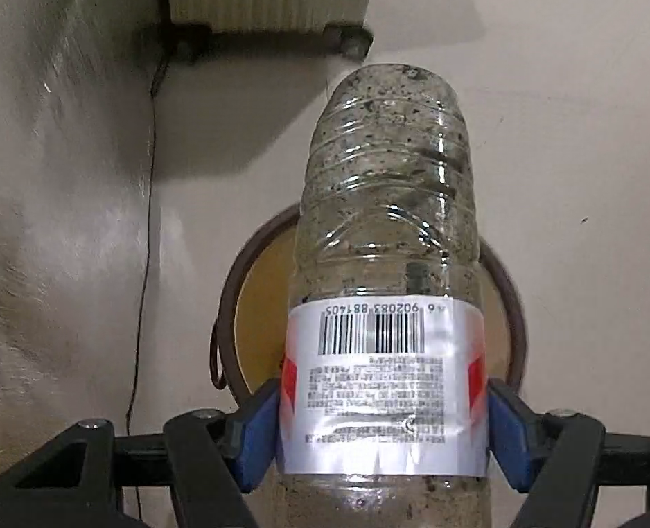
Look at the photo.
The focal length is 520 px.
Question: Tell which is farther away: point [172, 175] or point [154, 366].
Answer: Point [172, 175].

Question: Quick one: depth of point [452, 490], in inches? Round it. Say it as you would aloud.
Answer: Four inches.

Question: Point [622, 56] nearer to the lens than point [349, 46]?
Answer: No.

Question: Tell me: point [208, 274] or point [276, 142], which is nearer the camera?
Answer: Point [208, 274].

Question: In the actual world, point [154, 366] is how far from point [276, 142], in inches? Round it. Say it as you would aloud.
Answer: Fifteen inches.

